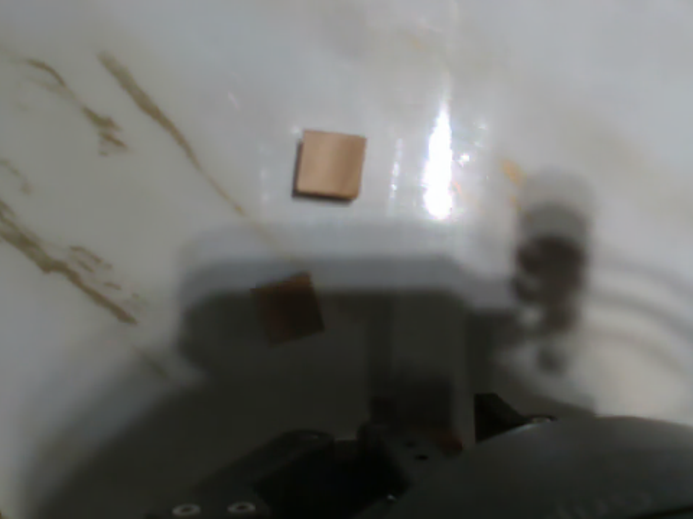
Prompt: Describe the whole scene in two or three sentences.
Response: Two small wooden squares lie on a glossy, pale marble-patterned surface with brownish veins. One is brightly lit, while the other sits in a dark shadow. Dark parts of what looks like a gripper show along the bottom edge, and a bright reflection shines on the surface.

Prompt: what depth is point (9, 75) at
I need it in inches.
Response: around 8.5 in

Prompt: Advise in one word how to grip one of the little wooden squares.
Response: Gently

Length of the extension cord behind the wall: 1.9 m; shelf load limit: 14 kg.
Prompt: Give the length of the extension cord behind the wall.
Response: The extension cord behind the wall is 1.9 m long.

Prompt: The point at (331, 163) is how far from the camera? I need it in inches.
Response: around 7.9 in

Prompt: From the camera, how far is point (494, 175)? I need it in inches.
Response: around 8.7 in

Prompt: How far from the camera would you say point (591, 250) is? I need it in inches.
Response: around 8.8 in

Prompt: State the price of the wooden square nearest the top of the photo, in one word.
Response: Unknown

